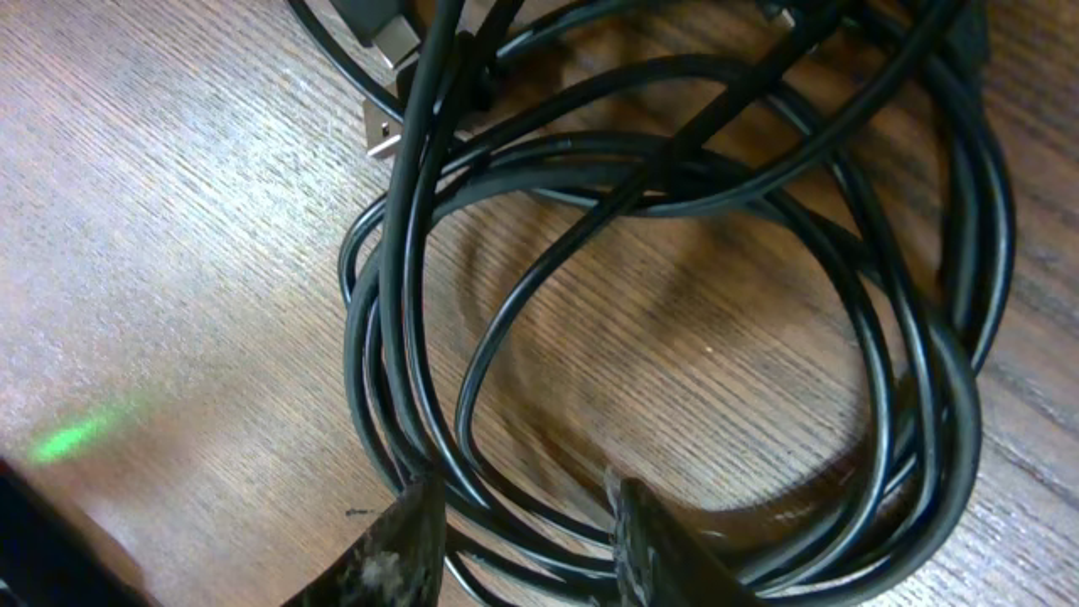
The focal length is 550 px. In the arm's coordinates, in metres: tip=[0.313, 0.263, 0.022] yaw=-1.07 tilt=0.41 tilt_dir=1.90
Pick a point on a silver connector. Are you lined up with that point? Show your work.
Silver connector: pixel (395, 41)
Where the gripper would land: (590, 414)
Gap right in the image ≈ -0.041 m
Gap up in the image ≈ 0.076 m
Image right, in the arm's axes = (cos(yaw), sin(yaw)) = (cos(-1.07), sin(-1.07)) = (0.480, -0.877)
Image up, in the arm's axes = (-sin(yaw), cos(yaw)) = (0.877, 0.480)
Move = gap right * image right + gap up * image up = -0.041 * (0.480, -0.877) + 0.076 * (0.877, 0.480) = (0.047, 0.072) m
Goal = tip + move = (0.313, 0.263) + (0.047, 0.072) = (0.360, 0.335) m
Distance to move = sqrt(0.047^2 + 0.072^2) = 0.086 m
Lined up (within 0.02 m)? 0.086 >= 0.02, so no
